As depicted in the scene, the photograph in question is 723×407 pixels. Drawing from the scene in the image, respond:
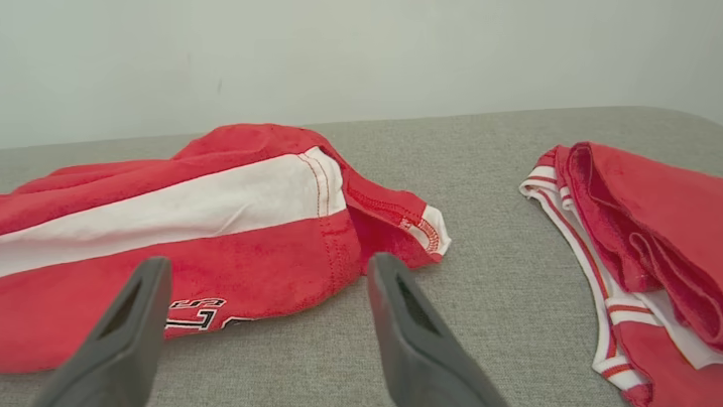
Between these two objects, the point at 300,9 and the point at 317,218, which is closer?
the point at 317,218

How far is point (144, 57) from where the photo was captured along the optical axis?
605 mm

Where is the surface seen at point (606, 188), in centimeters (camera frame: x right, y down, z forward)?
(13.5, -0.7, 29.8)

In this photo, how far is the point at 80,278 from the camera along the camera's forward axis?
24.0 cm

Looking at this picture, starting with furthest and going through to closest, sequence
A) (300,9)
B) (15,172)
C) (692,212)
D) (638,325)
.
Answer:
(300,9) > (15,172) > (692,212) > (638,325)

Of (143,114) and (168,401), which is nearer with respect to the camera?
(168,401)

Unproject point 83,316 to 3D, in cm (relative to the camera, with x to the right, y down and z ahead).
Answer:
(-13.7, 5.5, 22.2)

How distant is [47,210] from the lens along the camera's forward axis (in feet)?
0.828

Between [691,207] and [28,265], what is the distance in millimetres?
359

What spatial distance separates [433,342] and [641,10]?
0.648 m

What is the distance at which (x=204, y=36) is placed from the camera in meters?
0.598

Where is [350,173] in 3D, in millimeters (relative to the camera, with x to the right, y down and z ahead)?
(-7, -17, 294)

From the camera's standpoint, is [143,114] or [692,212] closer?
[692,212]

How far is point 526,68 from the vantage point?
0.638m

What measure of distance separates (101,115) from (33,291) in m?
0.471

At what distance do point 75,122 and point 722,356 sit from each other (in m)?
0.708

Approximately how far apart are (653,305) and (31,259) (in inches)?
12.66

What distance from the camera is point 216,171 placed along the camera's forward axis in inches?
10.26

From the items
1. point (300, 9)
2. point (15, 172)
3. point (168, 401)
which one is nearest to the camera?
point (168, 401)

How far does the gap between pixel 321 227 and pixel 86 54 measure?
510 mm

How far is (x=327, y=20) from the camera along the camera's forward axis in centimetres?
59.8

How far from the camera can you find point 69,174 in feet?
0.971

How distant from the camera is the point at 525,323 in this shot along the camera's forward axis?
258 millimetres
